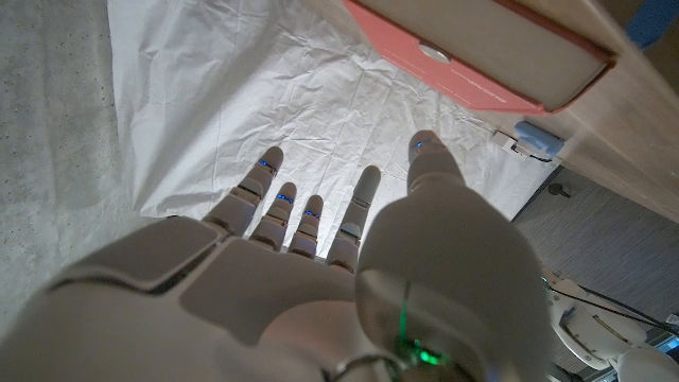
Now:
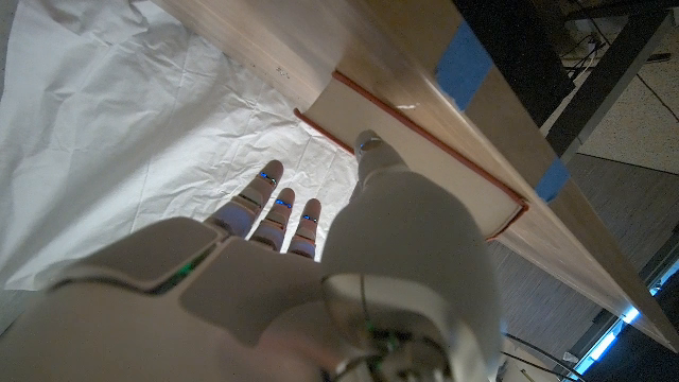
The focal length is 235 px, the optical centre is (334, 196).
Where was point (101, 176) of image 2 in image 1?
[187, 125]
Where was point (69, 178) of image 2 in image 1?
[166, 128]
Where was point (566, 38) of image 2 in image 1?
out of view
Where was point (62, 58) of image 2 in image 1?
[145, 18]
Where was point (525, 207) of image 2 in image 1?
[611, 64]
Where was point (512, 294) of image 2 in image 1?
[603, 247]
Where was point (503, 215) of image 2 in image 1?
[580, 79]
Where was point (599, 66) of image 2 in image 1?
out of view
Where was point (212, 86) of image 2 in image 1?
[265, 26]
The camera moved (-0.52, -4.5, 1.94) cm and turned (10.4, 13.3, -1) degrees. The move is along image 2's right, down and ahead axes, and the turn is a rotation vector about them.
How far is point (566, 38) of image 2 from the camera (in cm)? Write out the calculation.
Match in image 1: out of view, so can't triangulate
Depth ≈ 90.3 cm
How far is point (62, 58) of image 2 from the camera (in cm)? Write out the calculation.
Match in image 1: (145, 18)
Lens distortion: small, but non-square pixels can throw off triangulation
Depth ≈ 54.1 cm
